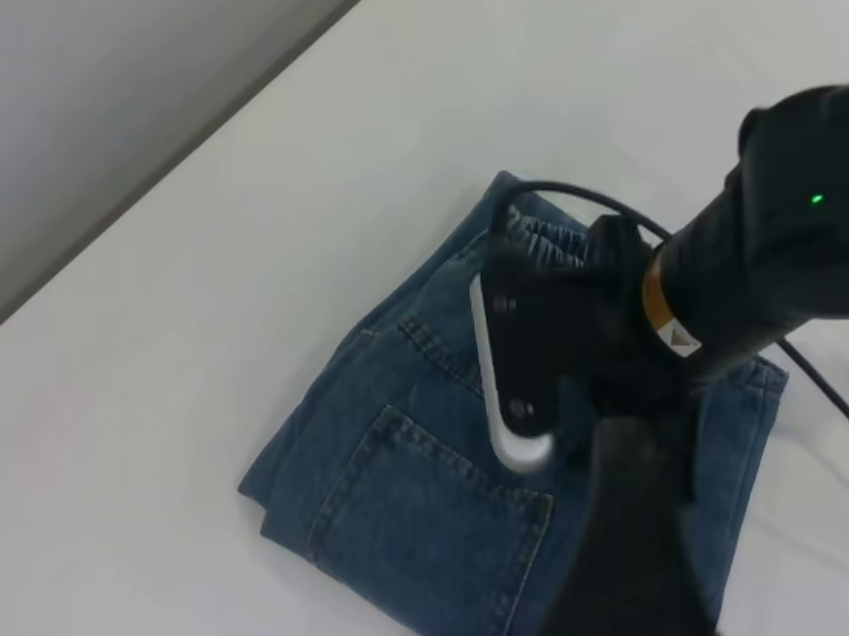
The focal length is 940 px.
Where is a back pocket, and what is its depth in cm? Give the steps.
Position in the image: (435, 543)
Edges: (337, 481), (522, 586)
Span in pixels = sqrt((522 - 337)**2 + (586 - 481)**2) = 213 px
Real span ~ 12.1 cm
Distance from the camera = focal length * real span / span in pixels = 940 * 12.1 / 213 = 53.4 cm
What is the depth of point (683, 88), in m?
0.695
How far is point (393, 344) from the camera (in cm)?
56.3
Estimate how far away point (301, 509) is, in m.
0.547
